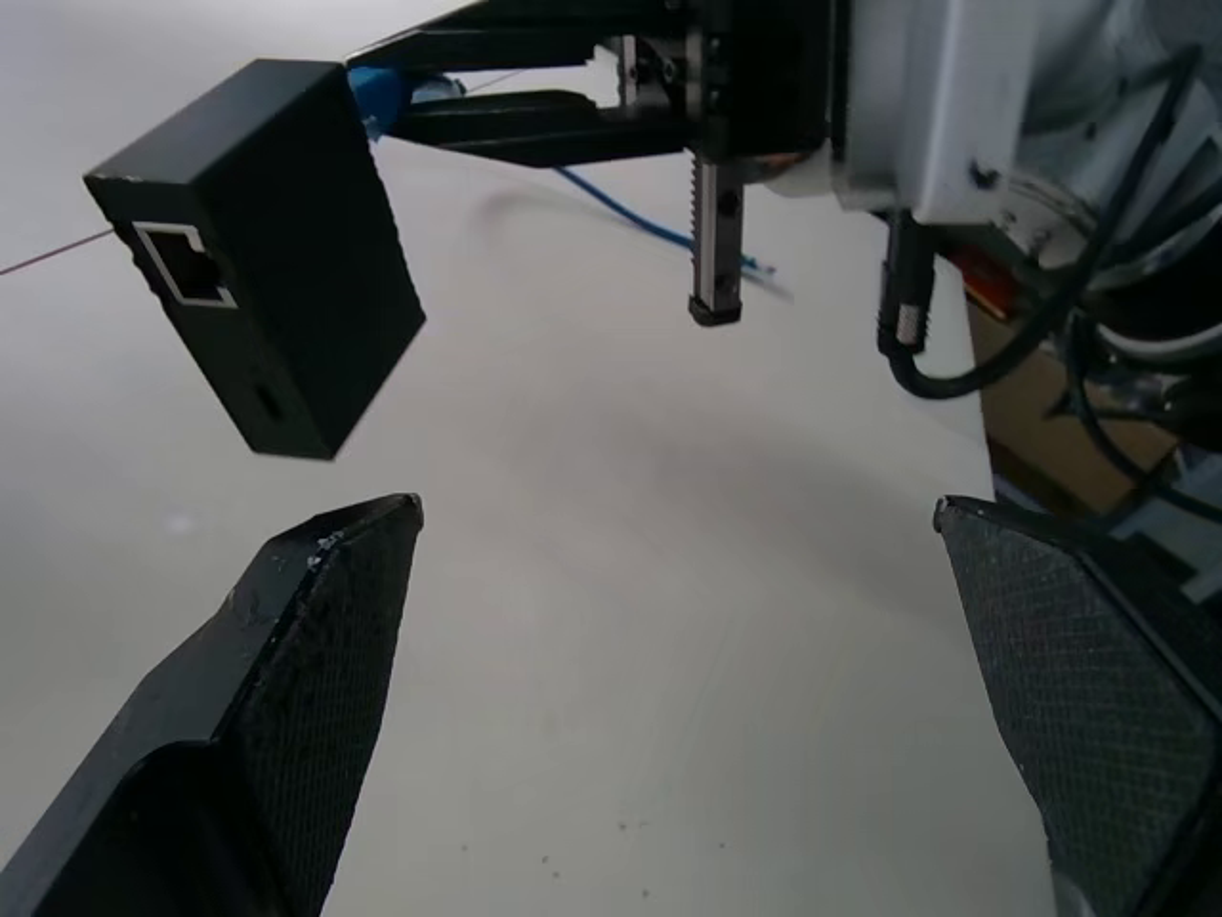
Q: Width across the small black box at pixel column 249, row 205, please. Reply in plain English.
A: From the image, the width of the small black box at pixel column 249, row 205 is estimated at 1.7 in.
